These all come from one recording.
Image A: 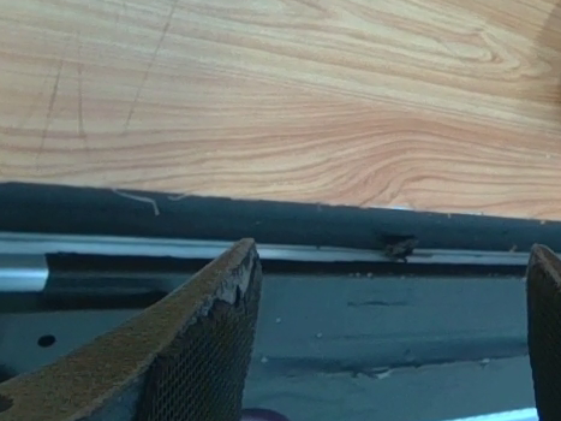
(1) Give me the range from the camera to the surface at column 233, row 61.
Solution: The surface at column 233, row 61 sits about 11 inches away.
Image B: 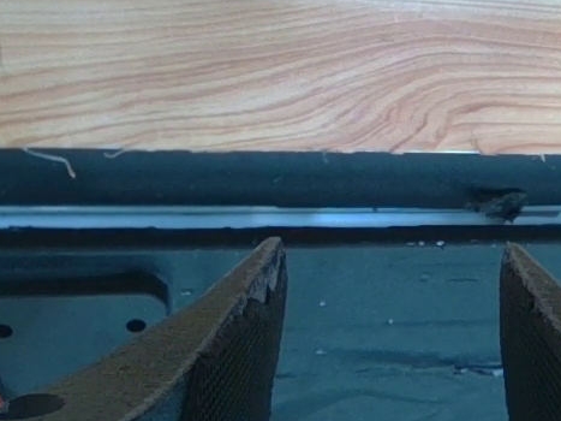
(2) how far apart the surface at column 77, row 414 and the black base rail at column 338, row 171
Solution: About 8 inches.
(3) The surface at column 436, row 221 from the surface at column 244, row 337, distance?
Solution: Close to 7 inches.
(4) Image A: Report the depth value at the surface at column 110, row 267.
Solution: It's 12 inches away.
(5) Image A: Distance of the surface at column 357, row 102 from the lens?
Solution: I'd estimate 12 inches.
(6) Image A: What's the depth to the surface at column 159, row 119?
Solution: 11 inches, roughly.
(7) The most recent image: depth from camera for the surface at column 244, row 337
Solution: It's 4 inches away.
